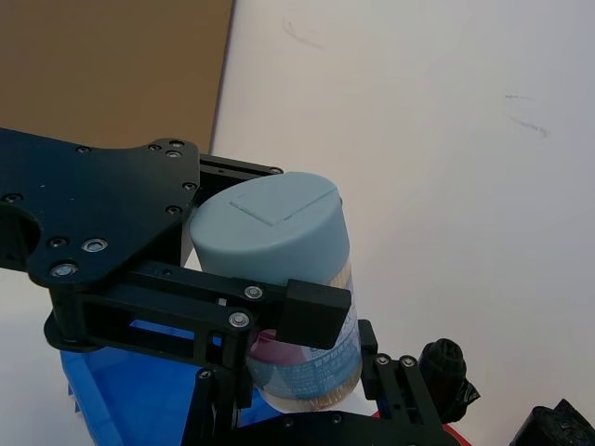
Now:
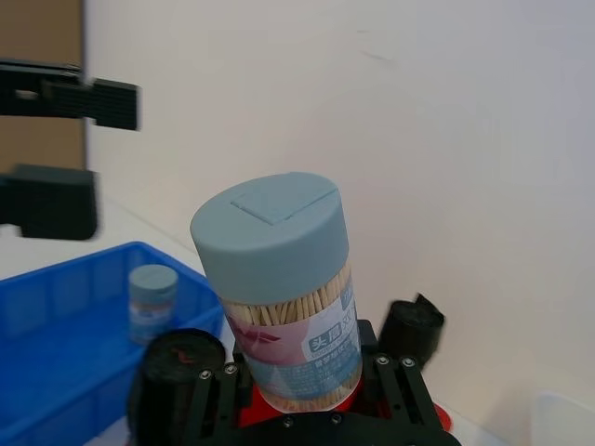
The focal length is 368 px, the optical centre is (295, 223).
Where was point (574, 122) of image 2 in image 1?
out of view
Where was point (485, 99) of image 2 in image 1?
out of view
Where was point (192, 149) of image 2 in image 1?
hidden
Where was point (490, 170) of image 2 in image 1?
out of view
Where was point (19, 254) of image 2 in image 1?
hidden
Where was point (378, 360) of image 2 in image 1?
on the gripper
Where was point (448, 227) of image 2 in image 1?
out of view
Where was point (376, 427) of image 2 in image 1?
on the gripper
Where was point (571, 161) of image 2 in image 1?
out of view
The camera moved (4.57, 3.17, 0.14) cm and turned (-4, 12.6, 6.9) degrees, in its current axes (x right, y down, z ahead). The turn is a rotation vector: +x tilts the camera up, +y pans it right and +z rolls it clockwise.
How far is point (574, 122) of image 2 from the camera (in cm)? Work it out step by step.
In image 1: out of view, so can't triangulate
Depth ~ 30.9 cm
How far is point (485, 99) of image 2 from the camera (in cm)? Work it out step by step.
In image 1: out of view, so can't triangulate
Depth ~ 34.3 cm
